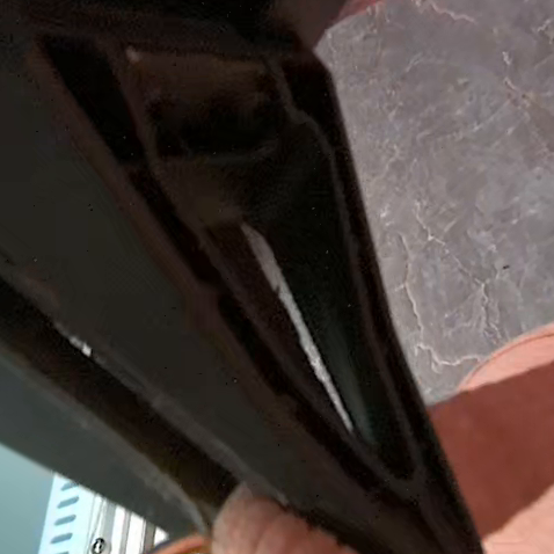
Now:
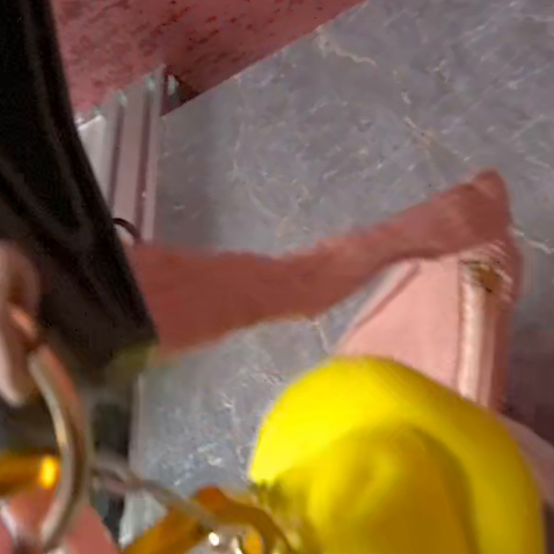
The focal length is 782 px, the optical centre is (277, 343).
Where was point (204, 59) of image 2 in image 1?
hidden
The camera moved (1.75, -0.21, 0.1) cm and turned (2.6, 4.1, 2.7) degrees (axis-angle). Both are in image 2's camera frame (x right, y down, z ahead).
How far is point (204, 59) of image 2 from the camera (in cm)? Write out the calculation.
Match in image 1: hidden, so can't triangulate
Depth by eye ≈ 68.4 cm
